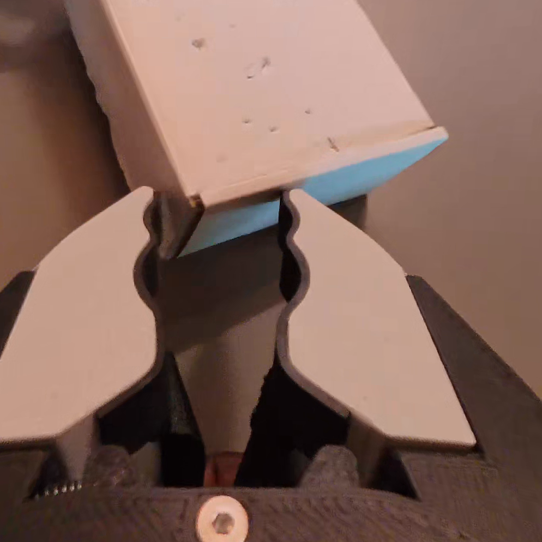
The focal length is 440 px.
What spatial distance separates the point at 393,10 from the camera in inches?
9.95

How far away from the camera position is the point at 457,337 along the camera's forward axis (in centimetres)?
8.6

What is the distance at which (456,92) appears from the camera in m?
0.25

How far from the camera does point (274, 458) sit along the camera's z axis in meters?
0.18

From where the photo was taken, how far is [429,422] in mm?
71

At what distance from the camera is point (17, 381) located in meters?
0.07

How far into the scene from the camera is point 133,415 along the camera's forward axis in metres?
0.07

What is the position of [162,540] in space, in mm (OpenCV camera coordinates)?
(-13, 29, 51)

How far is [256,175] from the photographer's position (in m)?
0.14

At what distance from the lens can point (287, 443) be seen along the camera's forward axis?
18.1 centimetres

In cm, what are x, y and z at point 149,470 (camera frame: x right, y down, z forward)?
(-4.2, 6.5, 15.1)
